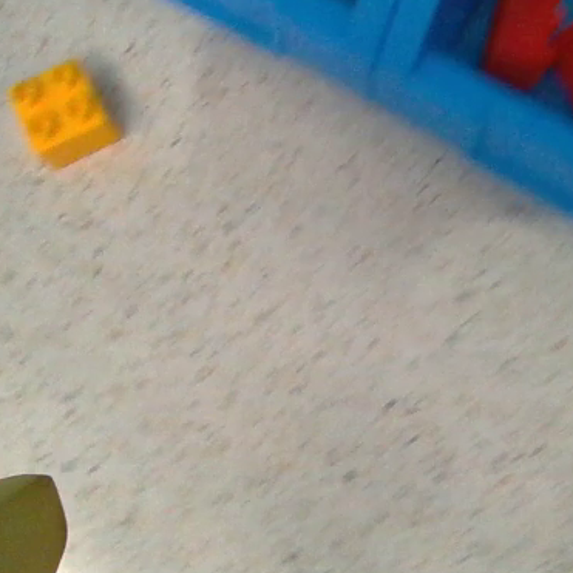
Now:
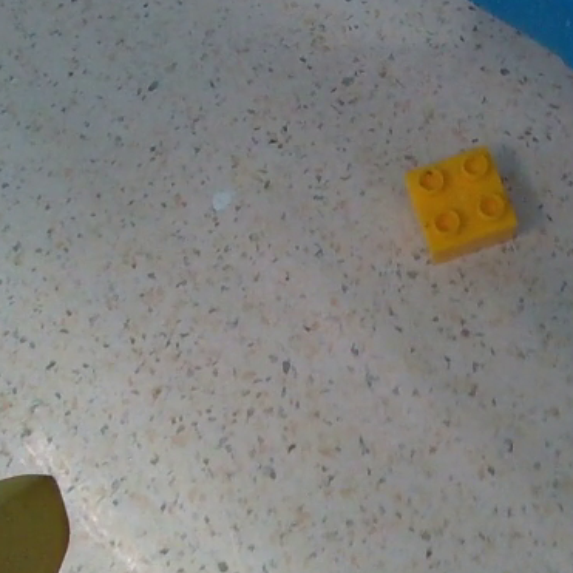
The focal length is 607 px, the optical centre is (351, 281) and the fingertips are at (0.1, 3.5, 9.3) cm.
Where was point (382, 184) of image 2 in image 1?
[5, 106]
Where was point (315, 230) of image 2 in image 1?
out of view
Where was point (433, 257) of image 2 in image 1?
[51, 162]
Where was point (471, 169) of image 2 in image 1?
[61, 78]
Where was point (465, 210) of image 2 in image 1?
[58, 114]
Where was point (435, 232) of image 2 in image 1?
[34, 137]
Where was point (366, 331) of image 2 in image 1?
[2, 235]
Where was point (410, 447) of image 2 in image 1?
[45, 330]
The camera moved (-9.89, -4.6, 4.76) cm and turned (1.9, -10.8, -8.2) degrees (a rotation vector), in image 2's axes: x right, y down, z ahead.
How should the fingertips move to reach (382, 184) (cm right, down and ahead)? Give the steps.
In image 1: (5, 106)
Lens distortion: small
Corrected for the turn = (5, 106) rotated by (-1.9, 10.8, 8.2) degrees = (169, 105)
Disparity in x = 169 - 382 = -213 px
Pixels from centre = 169 - 351 = -182 px
Depth = (focal length · move right - pixels from centre · move ahead) / disparity = (607 · (-9.89) - (-182) · 4.76) / (-213) = (-6003.23 - (-866.32)) / (-213) = -5136.91 / (-213) = 24.1 cm
Right of the camera = (x - centre x) · depth / focal length = (382 - 351) · 24.1 / 607 = 1.2 cm
Down from the camera = (y - centre y) · depth / focal length = (184 - 281) · 24.1 / 607 = -3.9 cm
Offset = (right, down, depth) - fingertips = (1.2, -3.9, 24.1) - (0.1, 3.5, 9.3) = (1.1, -7.4, 14.8) cm
If I closed now, would that point be between the fingertips? no
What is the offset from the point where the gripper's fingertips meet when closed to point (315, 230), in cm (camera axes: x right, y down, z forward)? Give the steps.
In image 1: out of view, so can't triangulate
Estimated depth ≈ 23.7 cm
Right of the camera = (x - centre x) · depth / focal length = (315 - 351) · 23.7 / 607 = -1.4 cm
Down from the camera = (y - centre y) · depth / focal length = (230 - 281) · 23.7 / 607 = -2.0 cm
Offset = (right, down, depth) - fingertips = (-1.4, -2.0, 23.7) - (0.1, 3.5, 9.3) = (-1.5, -5.5, 14.4) cm
If I closed now, would that point be between the fingertips? no
